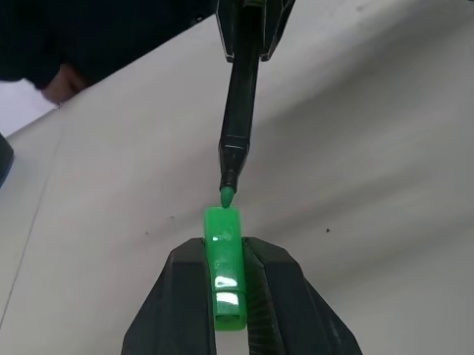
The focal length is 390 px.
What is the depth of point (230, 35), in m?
0.150
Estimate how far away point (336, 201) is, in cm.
19.5
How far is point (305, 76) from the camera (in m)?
0.303
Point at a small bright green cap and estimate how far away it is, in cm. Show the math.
Pixel: (226, 268)
Opposite edges: (220, 207), (230, 329)
Size in the image = sqrt((230 - 220)**2 + (329 - 207)**2) = 122 px
Actual size ~ 3.1 cm
Depth = focal length * actual size / size in the image = 390 * 3.1 / 122 = 9.9 cm
